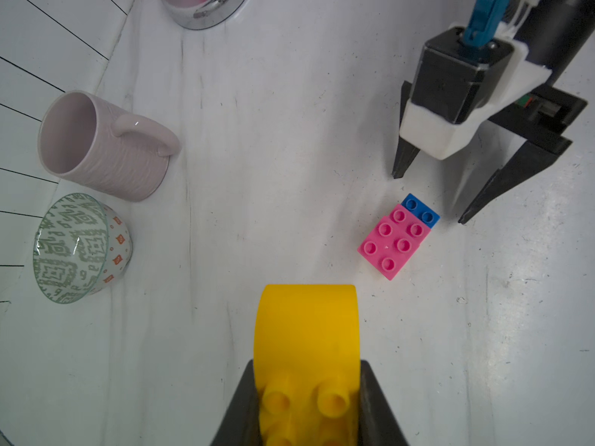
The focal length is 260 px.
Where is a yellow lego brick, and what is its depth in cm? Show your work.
Position in the image: (306, 330)
Edges: (254, 369), (359, 369)
Span in pixels = 359 - 254 = 105 px
Real span: about 3.0 cm
Distance from the camera = focal length * real span / span in pixels = 260 * 3.0 / 105 = 7.4 cm
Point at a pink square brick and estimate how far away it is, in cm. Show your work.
Position in the image: (391, 243)
Edges: (373, 266), (414, 215)
Span in pixels = sqrt((414 - 373)^2 + (266 - 215)^2) = 65 px
Real span: about 4.8 cm
Distance from the camera = focal length * real span / span in pixels = 260 * 4.8 / 65 = 19.2 cm
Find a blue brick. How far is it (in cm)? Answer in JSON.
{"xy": [414, 205], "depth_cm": 21.5}
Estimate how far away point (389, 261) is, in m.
0.194
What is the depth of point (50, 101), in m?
0.354
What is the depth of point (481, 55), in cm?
11.4
